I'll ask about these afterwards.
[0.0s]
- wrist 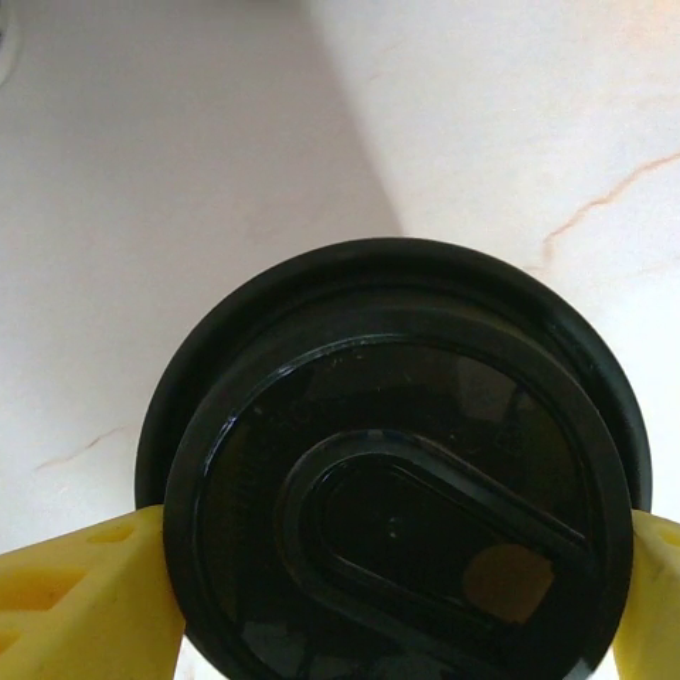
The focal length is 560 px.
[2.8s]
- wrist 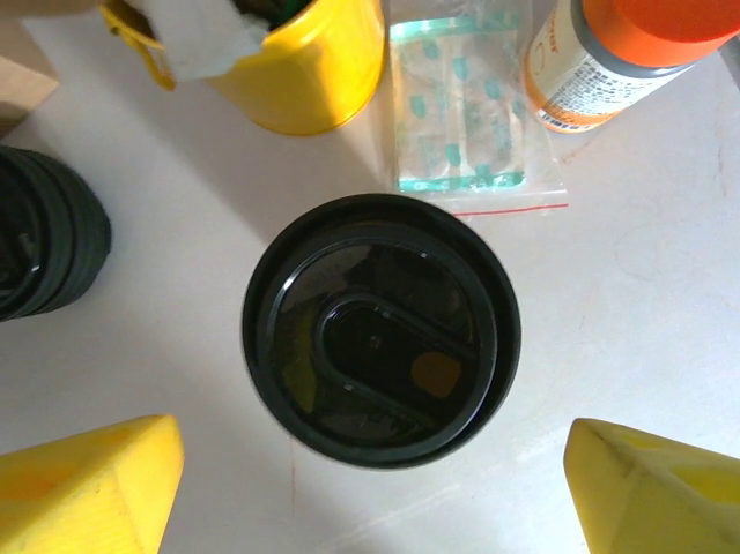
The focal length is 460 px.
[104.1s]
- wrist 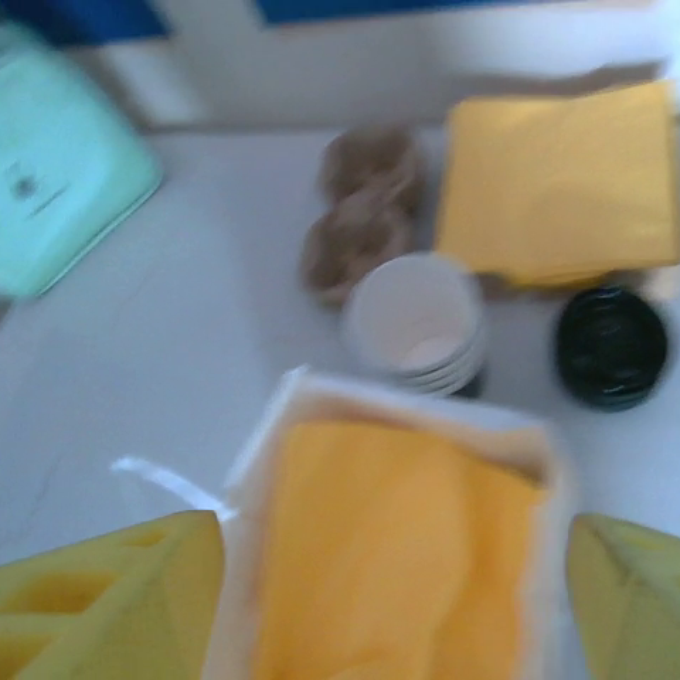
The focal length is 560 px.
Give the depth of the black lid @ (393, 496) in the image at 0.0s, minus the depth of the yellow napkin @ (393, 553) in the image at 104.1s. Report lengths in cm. -18.7
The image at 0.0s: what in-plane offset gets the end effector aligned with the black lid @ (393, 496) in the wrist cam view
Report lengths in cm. 0.1 to the left, 1.3 up
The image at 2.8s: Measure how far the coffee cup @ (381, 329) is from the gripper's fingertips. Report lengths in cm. 4.6
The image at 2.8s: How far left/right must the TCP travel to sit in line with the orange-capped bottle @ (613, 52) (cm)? 7.9 to the right
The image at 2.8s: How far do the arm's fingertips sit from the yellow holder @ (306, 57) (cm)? 13.1
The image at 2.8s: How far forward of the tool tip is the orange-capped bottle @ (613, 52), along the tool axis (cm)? 9.8
